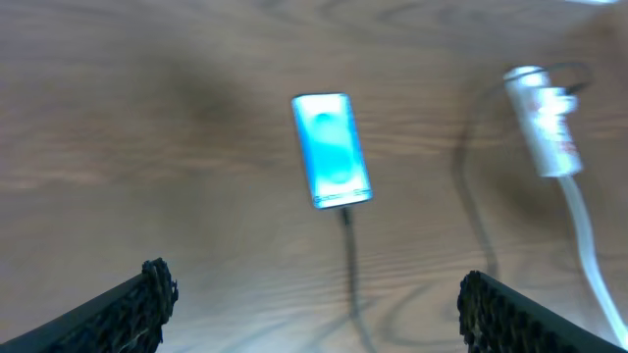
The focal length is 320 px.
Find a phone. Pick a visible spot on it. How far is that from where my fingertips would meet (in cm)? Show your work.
Where the fingertips would meet: at (312, 289), depth ≈ 9.5 cm
Phone: at (337, 173), depth ≈ 41.7 cm
Ahead = object depth - fingertip depth = 41.7 - 9.5 = 32.2 cm
Right of the fingertips ≈ 2.8 cm
Down from the fingertips ≈ -3.8 cm
Distance = √(ahead² + right² + down²) = √(32.2² + 2.8² + (-3.8)²) = 32.5 cm
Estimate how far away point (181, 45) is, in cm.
40.9
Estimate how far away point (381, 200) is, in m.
0.437
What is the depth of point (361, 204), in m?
0.426
